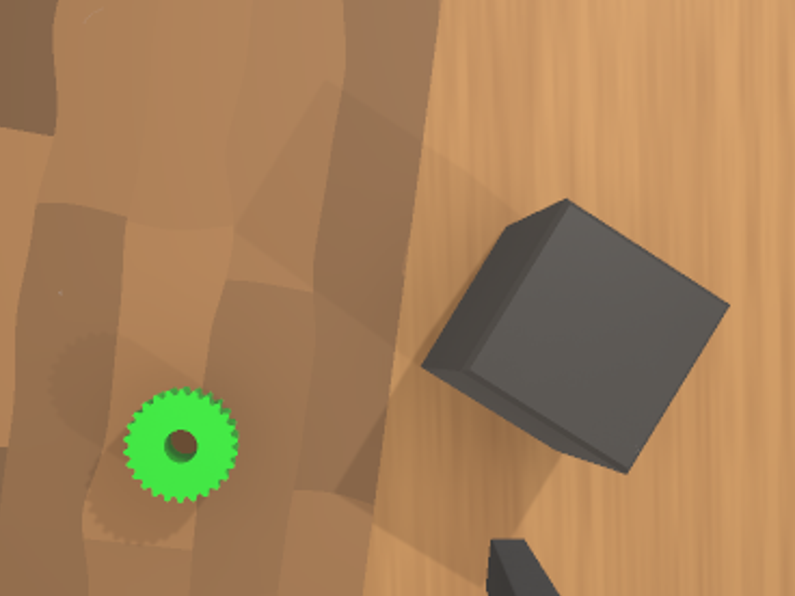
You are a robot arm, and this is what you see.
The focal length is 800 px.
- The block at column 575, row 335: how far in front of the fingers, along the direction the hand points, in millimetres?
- Approximately 95 mm.
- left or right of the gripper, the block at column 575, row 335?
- Right.
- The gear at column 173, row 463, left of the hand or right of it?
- Left.
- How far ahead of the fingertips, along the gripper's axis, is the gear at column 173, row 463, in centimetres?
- Approximately 10.6 cm.
